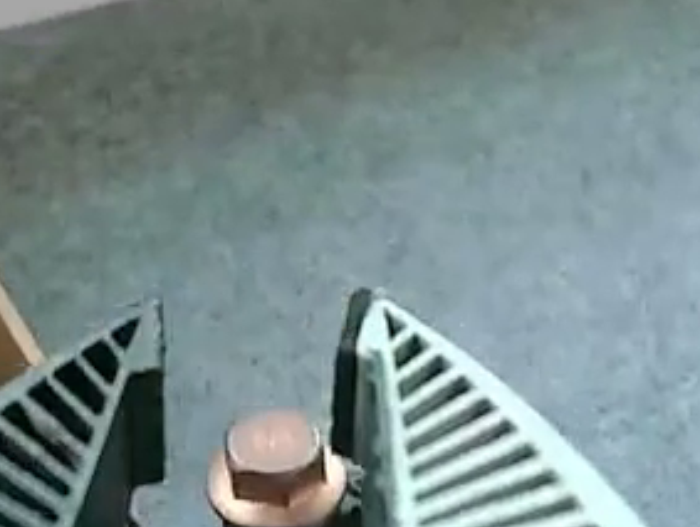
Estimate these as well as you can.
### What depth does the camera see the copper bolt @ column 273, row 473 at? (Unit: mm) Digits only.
151

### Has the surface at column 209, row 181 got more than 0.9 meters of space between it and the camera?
No

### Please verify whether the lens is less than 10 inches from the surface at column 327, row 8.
No

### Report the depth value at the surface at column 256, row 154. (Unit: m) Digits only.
0.420

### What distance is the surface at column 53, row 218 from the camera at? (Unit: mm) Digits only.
380

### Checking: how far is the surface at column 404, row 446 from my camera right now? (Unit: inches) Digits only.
3.8

